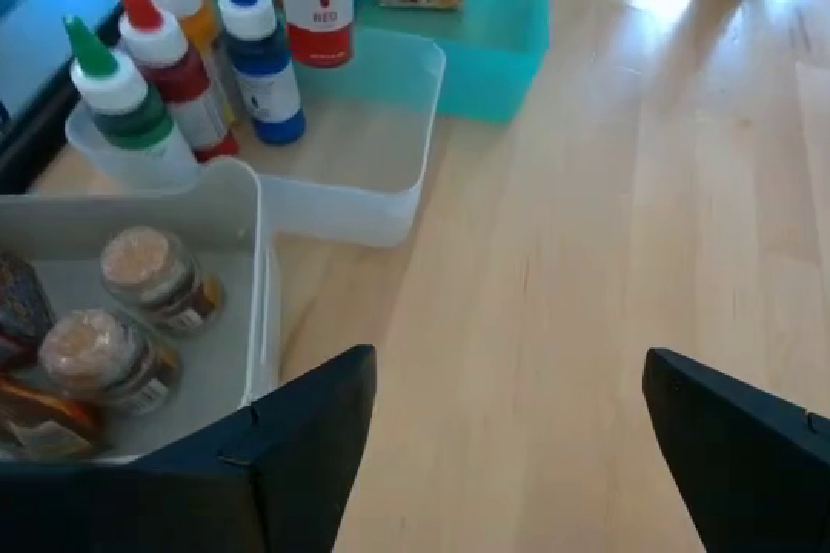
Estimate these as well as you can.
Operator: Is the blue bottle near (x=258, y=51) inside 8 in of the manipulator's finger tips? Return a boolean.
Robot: false
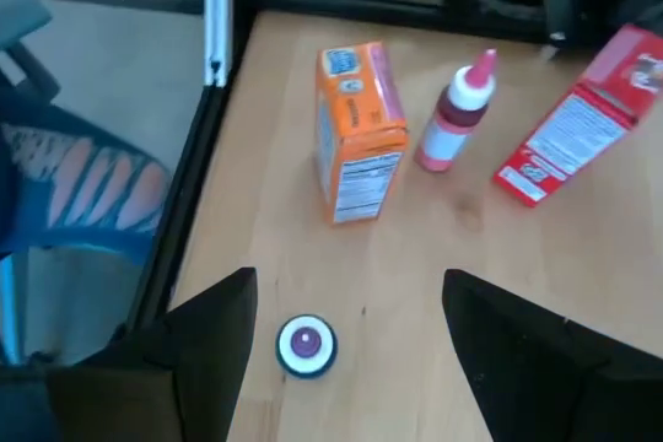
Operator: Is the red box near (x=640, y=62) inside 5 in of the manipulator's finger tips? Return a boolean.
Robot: false
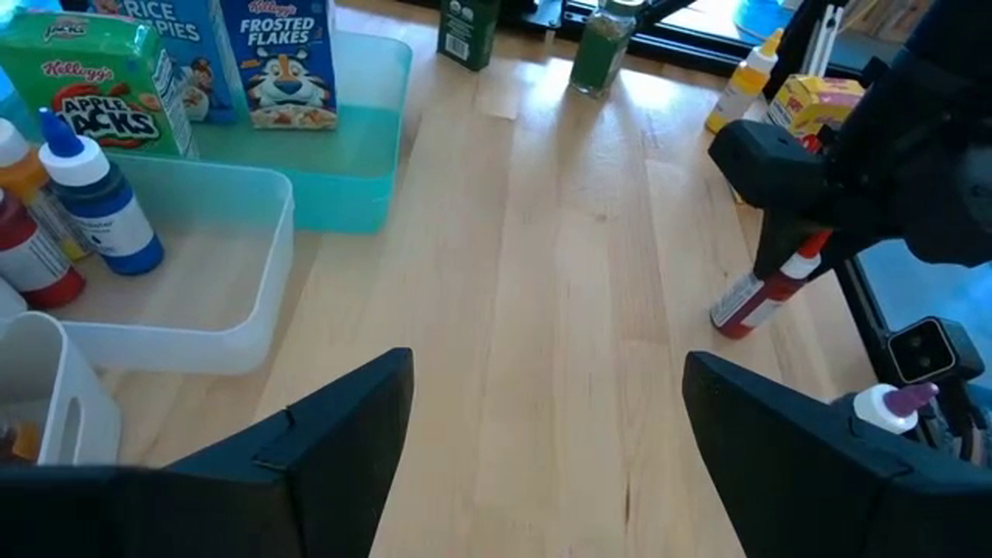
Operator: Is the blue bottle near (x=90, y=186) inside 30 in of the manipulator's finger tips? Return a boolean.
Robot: true
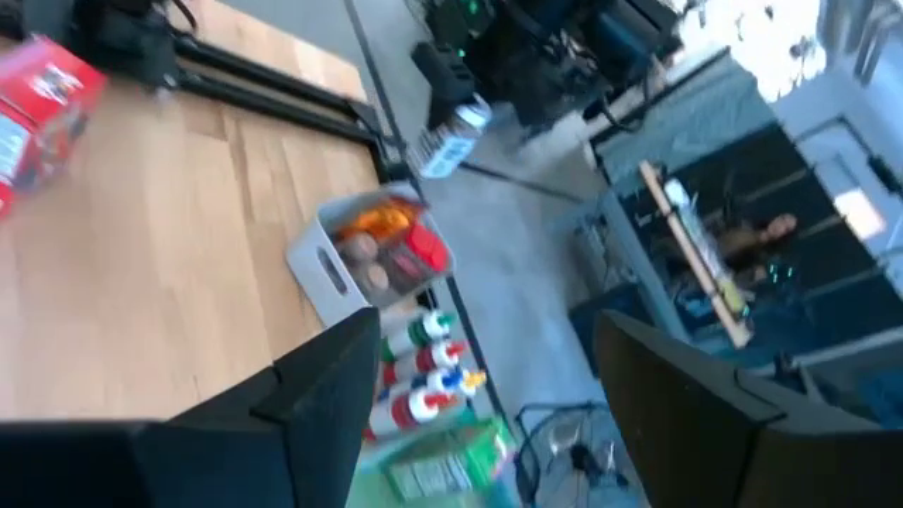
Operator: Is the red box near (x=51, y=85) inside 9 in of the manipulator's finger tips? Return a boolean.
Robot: false
